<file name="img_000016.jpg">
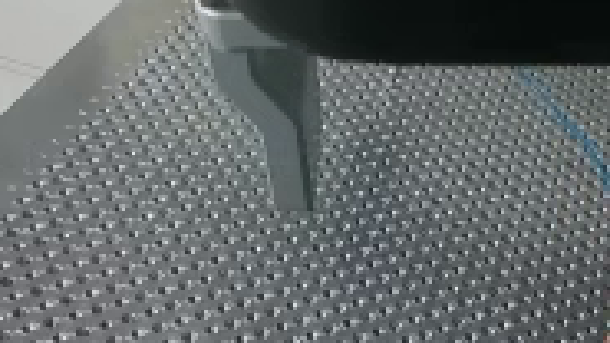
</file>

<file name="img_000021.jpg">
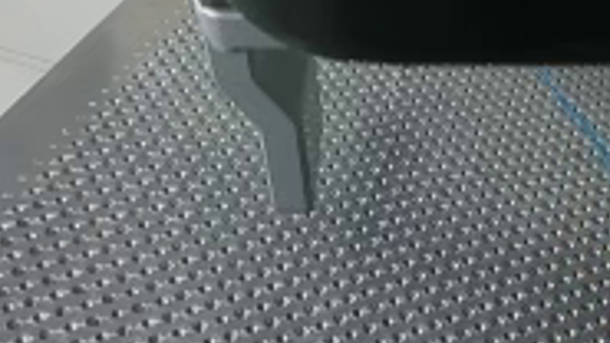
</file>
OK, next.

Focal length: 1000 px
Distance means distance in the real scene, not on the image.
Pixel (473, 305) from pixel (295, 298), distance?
roughly 0.122 metres
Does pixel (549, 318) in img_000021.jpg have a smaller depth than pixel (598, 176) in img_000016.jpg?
yep
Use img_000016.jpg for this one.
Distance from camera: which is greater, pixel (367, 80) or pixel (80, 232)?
pixel (367, 80)
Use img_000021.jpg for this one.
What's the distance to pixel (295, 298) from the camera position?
roughly 0.667 metres
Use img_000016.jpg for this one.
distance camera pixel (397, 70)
roughly 0.911 metres
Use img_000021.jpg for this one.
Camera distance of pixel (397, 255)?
roughly 0.710 metres
